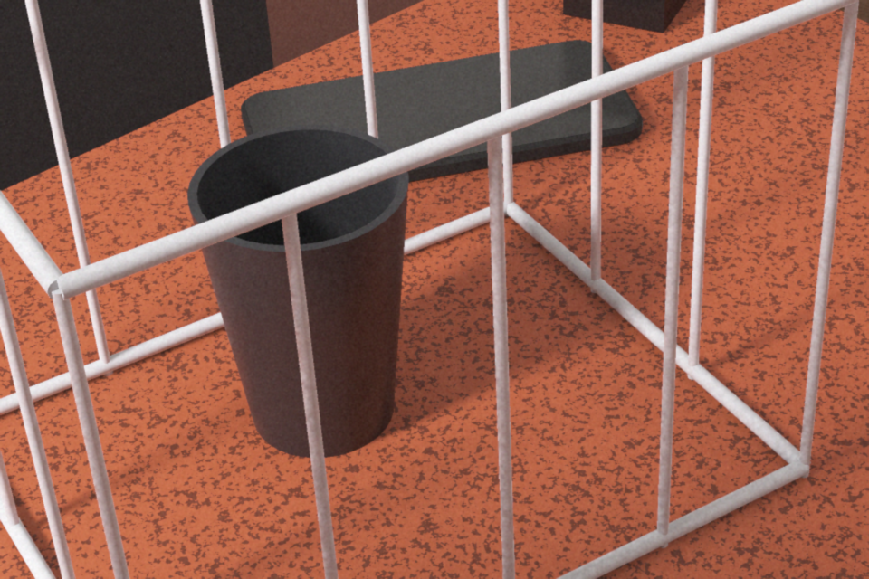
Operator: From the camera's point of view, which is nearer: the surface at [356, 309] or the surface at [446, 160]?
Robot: The surface at [356, 309].
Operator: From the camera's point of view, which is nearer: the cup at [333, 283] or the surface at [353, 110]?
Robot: The cup at [333, 283].
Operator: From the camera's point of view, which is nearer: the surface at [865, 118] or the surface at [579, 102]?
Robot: The surface at [579, 102].
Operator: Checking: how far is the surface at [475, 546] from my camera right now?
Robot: 569 mm.
